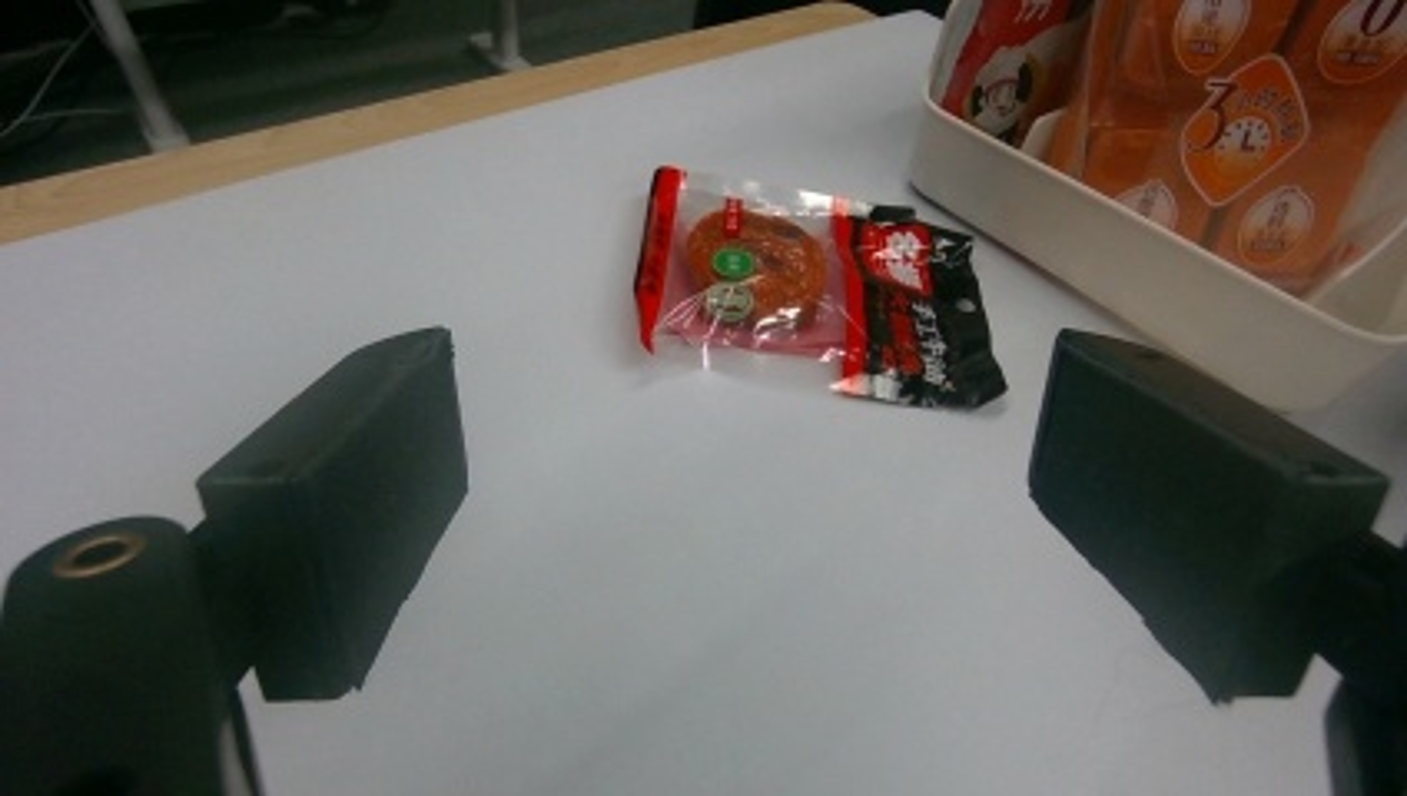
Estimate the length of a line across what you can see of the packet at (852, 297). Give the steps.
Physical span ≈ 15.3 cm
Endpoints: (638, 259), (988, 321)
Span in pixels = √((988 − 638)² + (321 − 259)²) = 355 px
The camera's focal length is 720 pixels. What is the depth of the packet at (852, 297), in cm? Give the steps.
Depth = focal length × physical span ÷ span in pixels = 720 × 15.3 ÷ 355 = 31.0 cm
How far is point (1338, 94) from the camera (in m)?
0.302
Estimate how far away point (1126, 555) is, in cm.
8.2
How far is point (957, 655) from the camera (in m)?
0.217
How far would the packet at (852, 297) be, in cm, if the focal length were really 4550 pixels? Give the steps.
Depth = focal length × physical span ÷ span in pixels = 4550 × 15.3 ÷ 355 = 196.1 cm
